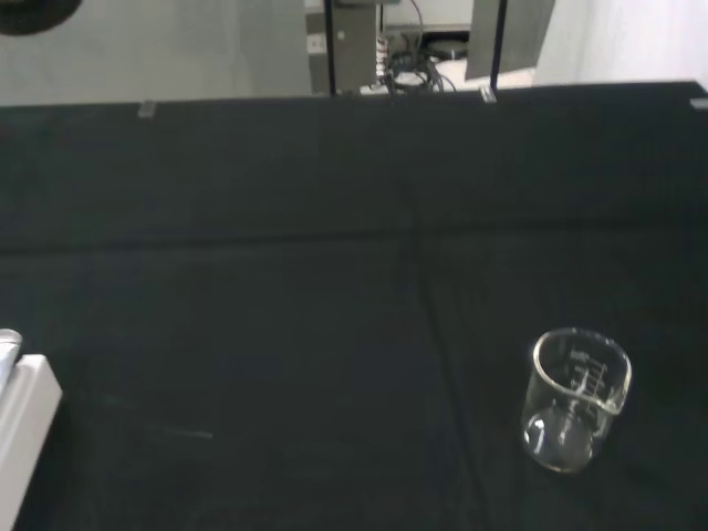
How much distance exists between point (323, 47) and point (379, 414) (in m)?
1.697

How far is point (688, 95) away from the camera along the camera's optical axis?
3.359 feet

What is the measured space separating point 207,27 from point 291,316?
1442 mm

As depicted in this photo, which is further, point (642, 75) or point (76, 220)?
point (642, 75)

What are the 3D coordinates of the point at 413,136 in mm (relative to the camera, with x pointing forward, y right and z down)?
(932, 77, -180)

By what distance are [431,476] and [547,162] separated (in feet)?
1.630

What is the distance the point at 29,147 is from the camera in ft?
2.957

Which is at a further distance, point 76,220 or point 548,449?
point 76,220

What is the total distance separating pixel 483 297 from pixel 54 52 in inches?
63.13

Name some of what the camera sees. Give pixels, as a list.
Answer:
- beaker (579, 398)

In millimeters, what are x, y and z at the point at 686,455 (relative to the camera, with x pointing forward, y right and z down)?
(554, 267, 154)

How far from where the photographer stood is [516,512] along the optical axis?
1.690 feet

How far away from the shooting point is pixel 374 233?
770 mm

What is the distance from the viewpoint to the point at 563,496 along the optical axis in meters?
0.526

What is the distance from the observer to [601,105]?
99.8 cm

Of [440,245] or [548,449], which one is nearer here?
[548,449]

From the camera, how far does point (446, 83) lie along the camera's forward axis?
2.628m

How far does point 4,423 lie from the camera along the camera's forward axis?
513 millimetres
